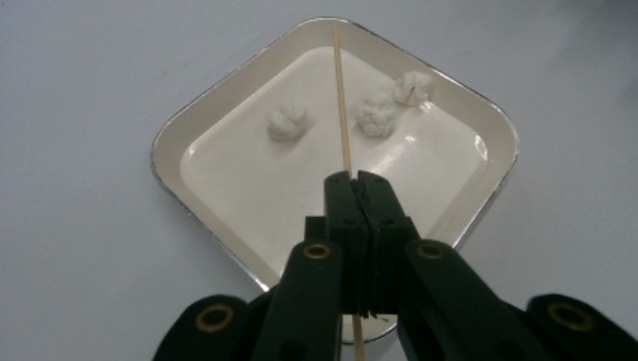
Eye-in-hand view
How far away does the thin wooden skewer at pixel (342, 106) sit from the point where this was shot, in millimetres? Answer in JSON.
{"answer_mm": 194}
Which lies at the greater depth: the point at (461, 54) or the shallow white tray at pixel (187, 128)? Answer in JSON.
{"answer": "point at (461, 54)"}
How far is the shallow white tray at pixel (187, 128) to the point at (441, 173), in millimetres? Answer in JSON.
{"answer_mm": 140}
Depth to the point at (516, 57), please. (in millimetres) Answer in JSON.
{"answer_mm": 216}
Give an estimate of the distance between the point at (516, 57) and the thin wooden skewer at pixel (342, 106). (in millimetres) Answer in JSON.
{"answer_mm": 126}
